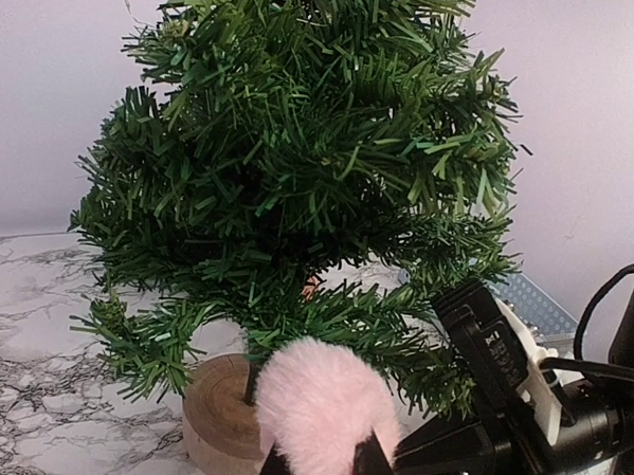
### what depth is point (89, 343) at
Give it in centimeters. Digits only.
30.7

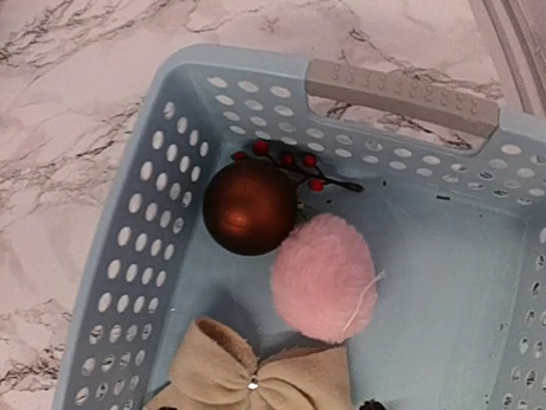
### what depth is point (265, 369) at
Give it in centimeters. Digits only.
19.5

